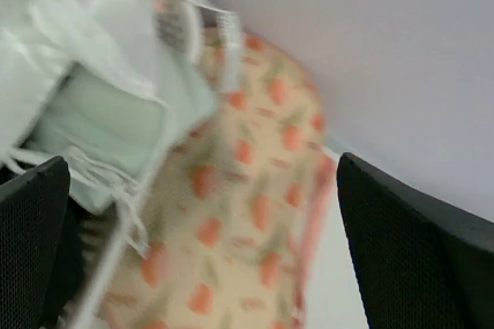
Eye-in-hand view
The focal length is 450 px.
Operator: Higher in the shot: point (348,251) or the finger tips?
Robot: the finger tips
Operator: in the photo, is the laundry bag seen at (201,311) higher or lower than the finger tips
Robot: lower
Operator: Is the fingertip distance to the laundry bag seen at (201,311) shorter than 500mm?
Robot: yes
